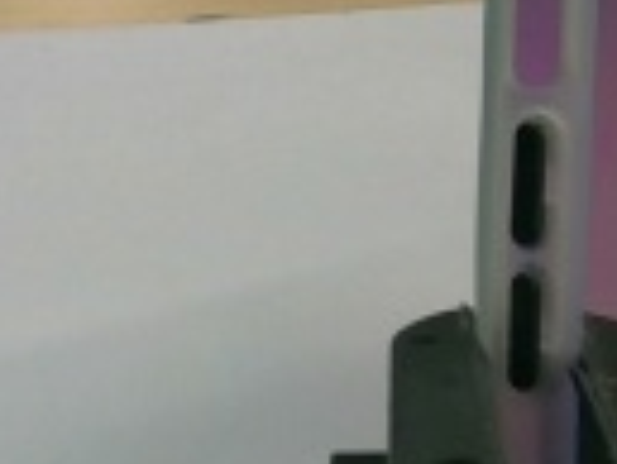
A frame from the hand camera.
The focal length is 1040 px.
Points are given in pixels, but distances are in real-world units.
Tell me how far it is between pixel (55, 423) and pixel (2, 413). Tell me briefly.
0.5 inches
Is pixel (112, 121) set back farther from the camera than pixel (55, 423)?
yes
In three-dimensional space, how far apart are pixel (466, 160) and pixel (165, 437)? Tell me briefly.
Close to 8.8 inches.
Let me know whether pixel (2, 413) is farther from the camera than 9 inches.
yes
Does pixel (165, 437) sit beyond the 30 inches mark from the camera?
no
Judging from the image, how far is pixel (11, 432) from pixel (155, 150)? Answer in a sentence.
That's roughly 5.8 inches.
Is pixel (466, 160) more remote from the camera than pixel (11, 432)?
yes
